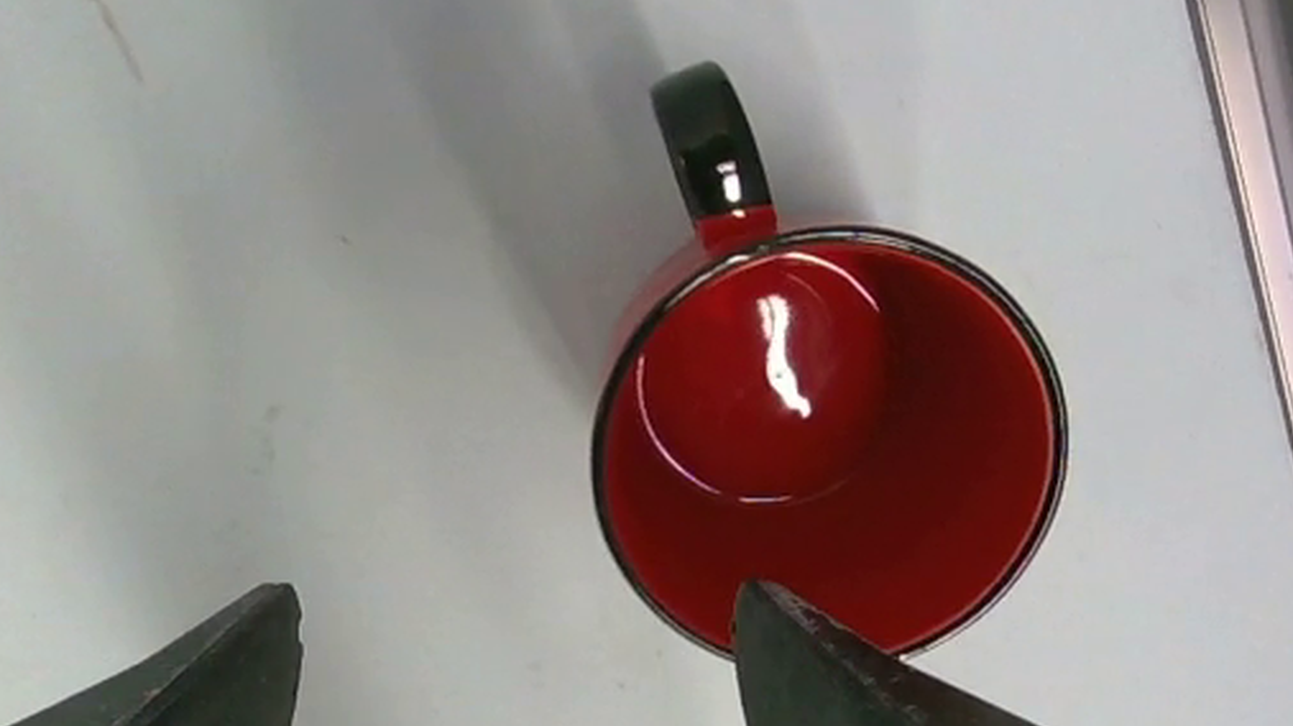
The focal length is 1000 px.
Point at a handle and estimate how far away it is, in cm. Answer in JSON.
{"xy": [706, 134], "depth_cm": 18.7}
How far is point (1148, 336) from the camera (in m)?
0.258
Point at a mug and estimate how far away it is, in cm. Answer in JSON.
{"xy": [831, 417], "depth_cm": 26.1}
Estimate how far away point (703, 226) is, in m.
0.191
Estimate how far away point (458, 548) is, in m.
0.293
